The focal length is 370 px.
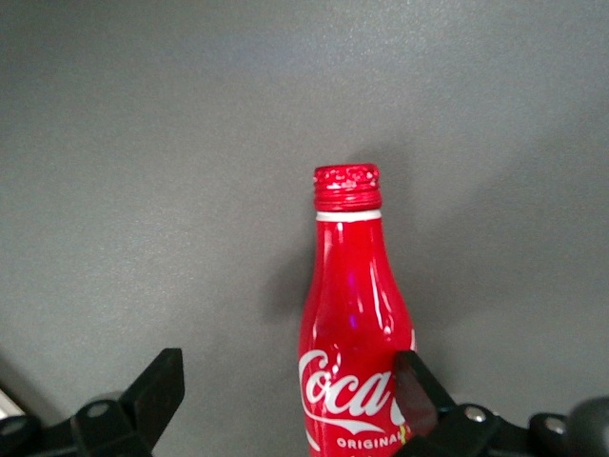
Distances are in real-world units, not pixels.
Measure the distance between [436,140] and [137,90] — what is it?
0.149 meters

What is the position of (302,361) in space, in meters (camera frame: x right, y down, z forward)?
(-0.003, 0.057, 0.158)

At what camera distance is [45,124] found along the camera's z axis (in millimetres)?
188

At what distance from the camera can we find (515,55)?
6.57 inches

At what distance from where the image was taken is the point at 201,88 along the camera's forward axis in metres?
0.180

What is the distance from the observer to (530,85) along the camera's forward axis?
168 mm

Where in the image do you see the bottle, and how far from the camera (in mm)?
(354, 324), 143 mm

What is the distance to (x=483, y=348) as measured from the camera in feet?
0.606

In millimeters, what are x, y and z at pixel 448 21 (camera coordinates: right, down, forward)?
(64, -96, 167)

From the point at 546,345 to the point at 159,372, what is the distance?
0.590ft

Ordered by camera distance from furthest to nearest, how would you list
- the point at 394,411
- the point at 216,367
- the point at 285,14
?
the point at 216,367 → the point at 285,14 → the point at 394,411

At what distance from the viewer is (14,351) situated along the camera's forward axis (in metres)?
0.206

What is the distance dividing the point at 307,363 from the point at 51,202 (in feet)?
0.520

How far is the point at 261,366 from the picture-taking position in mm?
195

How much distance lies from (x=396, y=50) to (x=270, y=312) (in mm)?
142

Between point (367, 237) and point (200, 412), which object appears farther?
point (200, 412)

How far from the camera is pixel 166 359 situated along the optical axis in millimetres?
128

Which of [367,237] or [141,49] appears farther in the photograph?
[141,49]
